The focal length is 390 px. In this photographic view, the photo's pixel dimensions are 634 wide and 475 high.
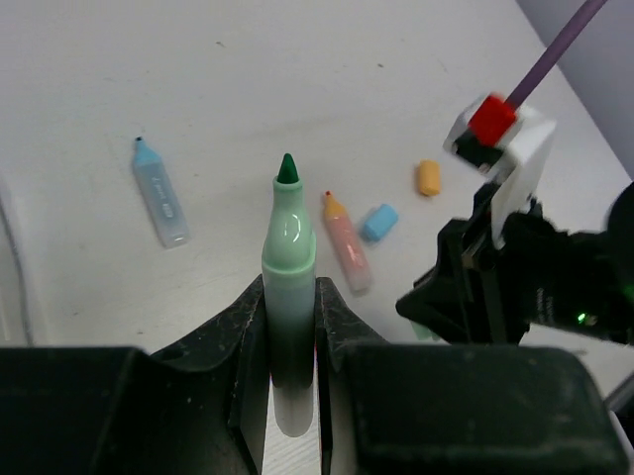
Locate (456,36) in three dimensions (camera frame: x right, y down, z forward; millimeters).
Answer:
(223, -312, 586)

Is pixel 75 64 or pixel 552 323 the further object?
pixel 75 64

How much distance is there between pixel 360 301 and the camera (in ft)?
1.230

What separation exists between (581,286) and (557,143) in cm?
48.5

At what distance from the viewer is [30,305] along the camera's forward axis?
0.277 metres

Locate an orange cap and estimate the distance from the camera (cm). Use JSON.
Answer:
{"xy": [428, 177], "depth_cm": 44.1}

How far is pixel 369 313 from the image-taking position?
0.374 meters

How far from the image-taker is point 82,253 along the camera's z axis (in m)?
0.301

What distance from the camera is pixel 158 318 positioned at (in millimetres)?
305

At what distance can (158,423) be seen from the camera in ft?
0.155

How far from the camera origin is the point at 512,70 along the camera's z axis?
612 mm

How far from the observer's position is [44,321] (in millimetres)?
277

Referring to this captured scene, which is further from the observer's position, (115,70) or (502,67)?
(502,67)

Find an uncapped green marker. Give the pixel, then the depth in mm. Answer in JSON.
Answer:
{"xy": [288, 238], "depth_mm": 97}

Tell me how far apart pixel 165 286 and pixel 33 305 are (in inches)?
3.60

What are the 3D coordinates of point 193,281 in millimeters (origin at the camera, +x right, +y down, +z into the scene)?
(-97, 34, 325)

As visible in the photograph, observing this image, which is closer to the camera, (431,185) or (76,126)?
(76,126)

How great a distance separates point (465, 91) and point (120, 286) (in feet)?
1.660

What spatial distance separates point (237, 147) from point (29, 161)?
0.173 m
